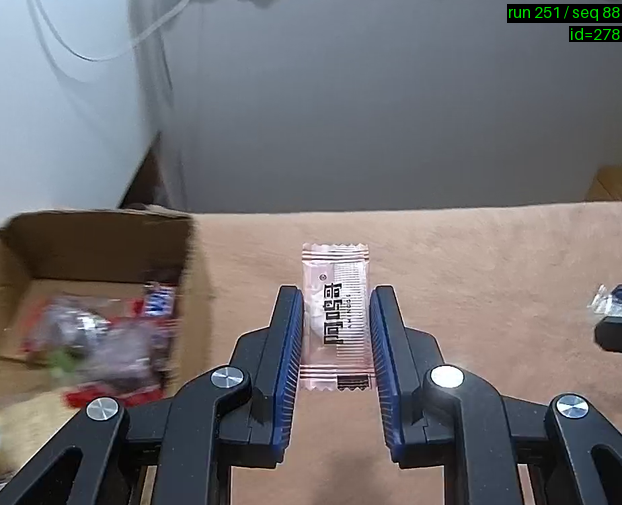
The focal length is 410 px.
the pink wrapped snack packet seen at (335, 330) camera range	12.0 cm
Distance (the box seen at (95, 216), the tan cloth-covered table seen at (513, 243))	30.9 cm
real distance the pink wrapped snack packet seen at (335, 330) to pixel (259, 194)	73.6 cm
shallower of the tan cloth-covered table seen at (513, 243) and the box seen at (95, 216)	the box
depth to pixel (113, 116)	52.9 cm
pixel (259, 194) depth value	83.4 cm
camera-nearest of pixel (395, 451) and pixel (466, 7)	pixel (395, 451)
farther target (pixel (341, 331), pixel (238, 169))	pixel (238, 169)
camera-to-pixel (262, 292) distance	28.2 cm
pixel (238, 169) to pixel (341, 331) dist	71.2 cm
